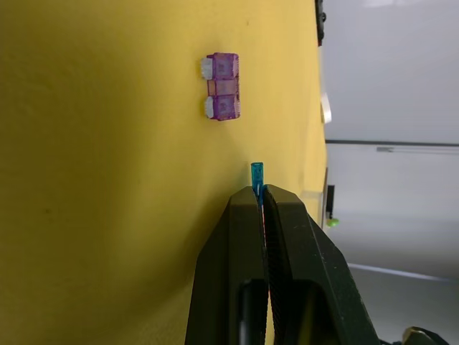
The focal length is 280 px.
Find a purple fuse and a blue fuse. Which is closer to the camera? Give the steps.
Purple fuse: at (220, 66), depth ≈ 8.3 cm
Blue fuse: at (257, 167), depth ≈ 10.9 cm
Comparison: 8.3 < 10.9
Closer to the camera: purple fuse
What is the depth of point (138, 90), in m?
0.057
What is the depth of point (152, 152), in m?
0.063
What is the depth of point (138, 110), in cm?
5.8
